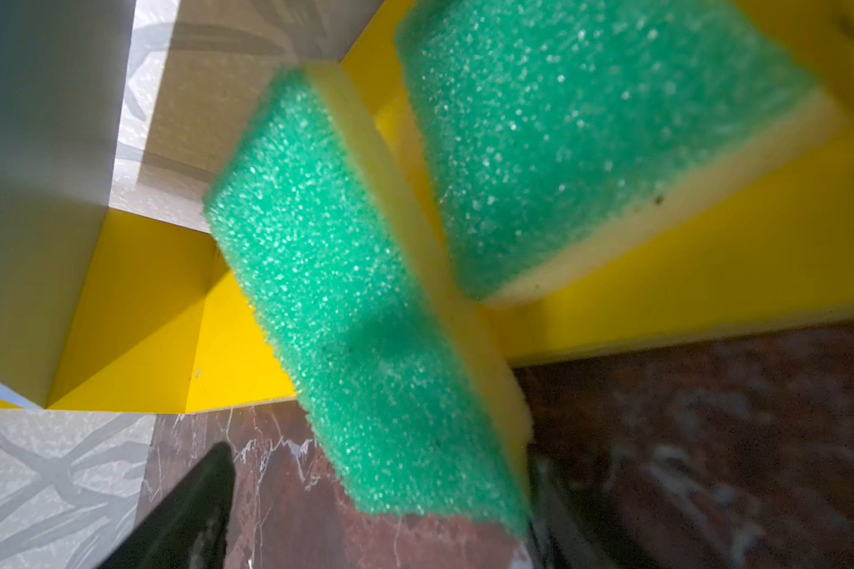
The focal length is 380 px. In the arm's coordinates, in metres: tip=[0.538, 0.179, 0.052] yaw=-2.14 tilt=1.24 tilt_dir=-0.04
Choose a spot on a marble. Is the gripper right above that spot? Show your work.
Marble: at (744, 449)
Where the gripper would land: (402, 459)
Gap right in the image ≈ 0.062 m
Gap up in the image ≈ 0.002 m
Image right, in the arm's axes = (cos(yaw), sin(yaw)) = (cos(-2.14), sin(-2.14)) = (-0.539, -0.842)
Image up, in the arm's axes = (-sin(yaw), cos(yaw)) = (0.842, -0.539)
Move = gap right × image right + gap up × image up = 0.062 × (-0.539, -0.842) + 0.002 × (0.842, -0.539) = (-0.032, -0.053) m
Goal = tip + move = (0.538, 0.179) + (-0.032, -0.053) = (0.506, 0.126) m
Distance to move = √((-0.032)² + (-0.053)²) = 0.062 m
Lined up (within 0.02 m)? 0.062 ≥ 0.02, so no
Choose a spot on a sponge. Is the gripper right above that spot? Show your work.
Sponge: at (606, 100)
Where the gripper would land: (402, 459)
Gap right in the image ≈ 0.071 m
Gap up in the image ≈ 0.058 m
Image right, in the arm's axes = (cos(yaw), sin(yaw)) = (cos(-2.14), sin(-2.14)) = (-0.539, -0.842)
Image up, in the arm's axes = (-sin(yaw), cos(yaw)) = (0.842, -0.539)
Move = gap right × image right + gap up × image up = 0.071 × (-0.539, -0.842) + 0.058 × (0.842, -0.539) = (0.011, -0.091) m
Goal = tip + move = (0.538, 0.179) + (0.011, -0.091) = (0.549, 0.088) m
Distance to move = √(0.011² + (-0.091)²) = 0.092 m
Lined up (within 0.02 m)? 0.092 ≥ 0.02, so no
